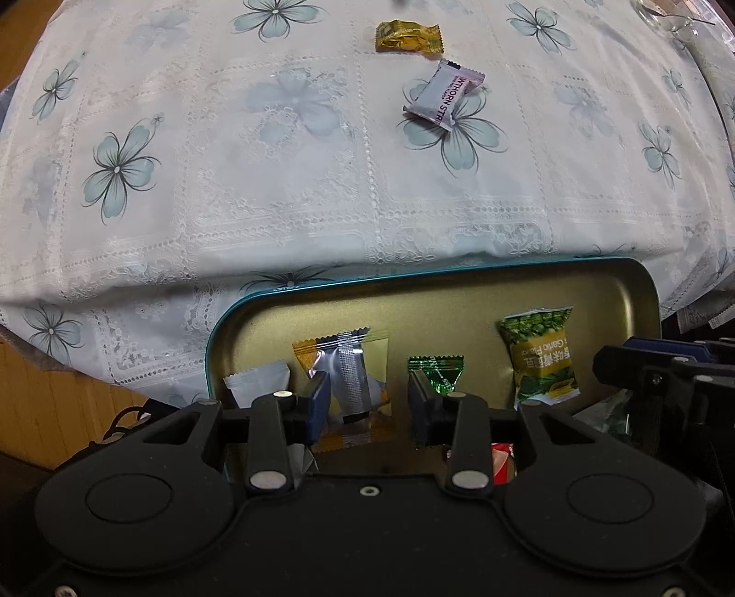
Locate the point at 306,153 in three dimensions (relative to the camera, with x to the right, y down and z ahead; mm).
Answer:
(-42, -95, 206)

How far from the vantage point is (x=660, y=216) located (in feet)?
0.767

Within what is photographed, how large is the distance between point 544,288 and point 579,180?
4.00 inches

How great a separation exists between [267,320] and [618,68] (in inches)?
16.82

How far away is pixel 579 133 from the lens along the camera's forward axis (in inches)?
8.91

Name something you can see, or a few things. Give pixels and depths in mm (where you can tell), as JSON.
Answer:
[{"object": "small dark green sweet", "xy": [437, 372]}, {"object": "green pea packet", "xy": [542, 358], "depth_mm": 187}, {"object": "tin tray", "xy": [643, 294], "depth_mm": 201}, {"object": "gold sweet", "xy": [407, 39], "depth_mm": 199}, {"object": "white strip packet", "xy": [443, 93], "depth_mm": 200}, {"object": "white lace tablecloth", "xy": [321, 183]}]

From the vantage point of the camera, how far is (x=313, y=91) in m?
0.207

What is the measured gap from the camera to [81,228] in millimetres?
188

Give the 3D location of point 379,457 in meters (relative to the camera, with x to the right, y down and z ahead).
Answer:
(0.005, 0.100, 0.201)

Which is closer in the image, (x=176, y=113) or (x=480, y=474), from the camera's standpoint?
(x=480, y=474)

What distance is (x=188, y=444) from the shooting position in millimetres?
69

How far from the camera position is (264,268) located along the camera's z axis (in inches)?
8.04

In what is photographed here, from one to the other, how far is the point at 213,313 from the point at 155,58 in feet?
0.759

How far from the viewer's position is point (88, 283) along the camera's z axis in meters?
0.190

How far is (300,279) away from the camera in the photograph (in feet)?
0.698

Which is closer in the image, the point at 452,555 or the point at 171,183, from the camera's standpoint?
the point at 452,555

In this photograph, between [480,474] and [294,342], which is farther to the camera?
[294,342]

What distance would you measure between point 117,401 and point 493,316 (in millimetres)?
600
